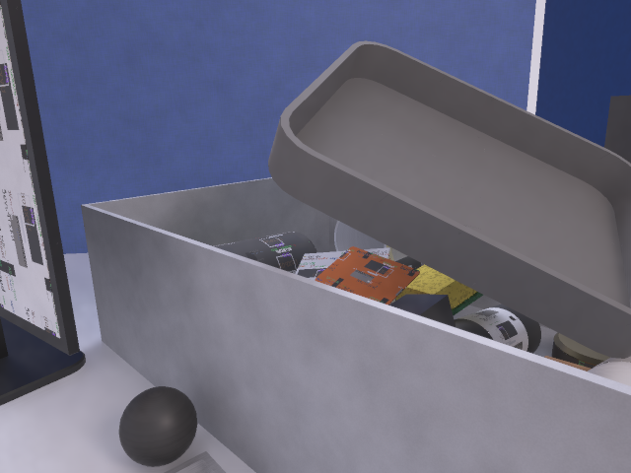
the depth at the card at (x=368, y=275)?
0.42 meters.
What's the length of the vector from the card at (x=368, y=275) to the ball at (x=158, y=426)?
0.21 meters.
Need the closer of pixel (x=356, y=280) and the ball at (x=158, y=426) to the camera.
The ball at (x=158, y=426).
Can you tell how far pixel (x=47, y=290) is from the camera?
0.34 meters.
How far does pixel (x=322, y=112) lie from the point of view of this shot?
0.43 meters.
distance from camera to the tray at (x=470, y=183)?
0.42 meters.
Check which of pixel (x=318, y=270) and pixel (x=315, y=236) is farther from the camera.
Pixel (x=315, y=236).
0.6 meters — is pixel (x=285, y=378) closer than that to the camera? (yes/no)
Yes.
